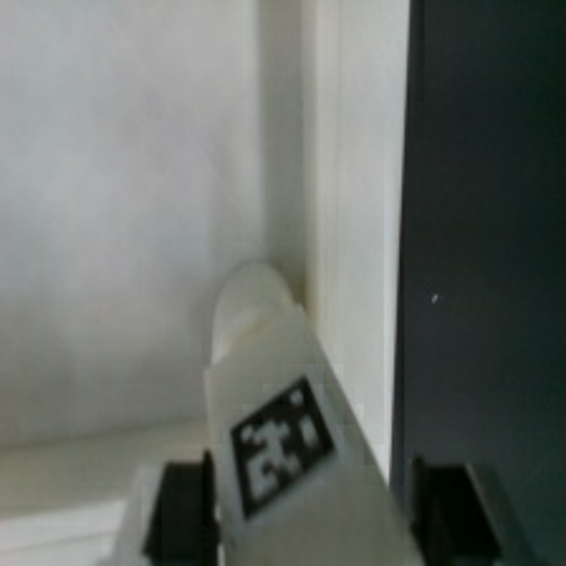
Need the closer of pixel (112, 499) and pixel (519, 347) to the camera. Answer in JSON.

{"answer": "pixel (112, 499)"}

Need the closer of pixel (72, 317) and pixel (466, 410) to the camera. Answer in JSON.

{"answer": "pixel (72, 317)"}

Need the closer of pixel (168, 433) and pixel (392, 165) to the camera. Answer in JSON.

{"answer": "pixel (392, 165)"}

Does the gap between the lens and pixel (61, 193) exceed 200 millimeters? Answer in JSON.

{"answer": false}

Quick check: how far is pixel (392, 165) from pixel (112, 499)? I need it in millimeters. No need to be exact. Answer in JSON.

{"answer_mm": 109}

